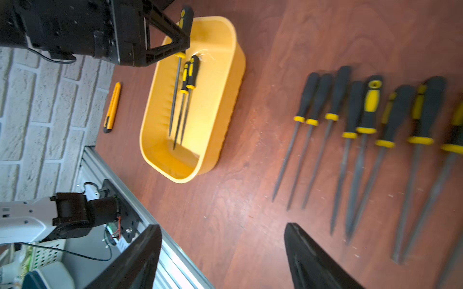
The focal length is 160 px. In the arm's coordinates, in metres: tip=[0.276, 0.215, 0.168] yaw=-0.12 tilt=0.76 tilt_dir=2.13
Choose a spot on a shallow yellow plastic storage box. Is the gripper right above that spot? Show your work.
Shallow yellow plastic storage box: pixel (185, 161)
Where the gripper would land: (282, 191)
Error right in the image ≈ -0.184 m
Error up in the image ≈ 0.036 m
Image right, in the arm's axes = (cos(yaw), sin(yaw)) = (cos(-0.12), sin(-0.12)) = (0.993, -0.120)
Image up, in the arm's axes = (-sin(yaw), cos(yaw)) = (0.120, 0.993)
Move = error right * image right + error up * image up = -0.184 * (0.993, -0.120) + 0.036 * (0.120, 0.993) = (-0.178, 0.058) m
New position = tip + move = (0.276, 0.215) + (-0.178, 0.058) = (0.098, 0.273) m
Length of the move = sqrt((-0.178)^2 + 0.058^2) = 0.187 m
Lined up (within 0.02 m)? 0.187 >= 0.02, so no
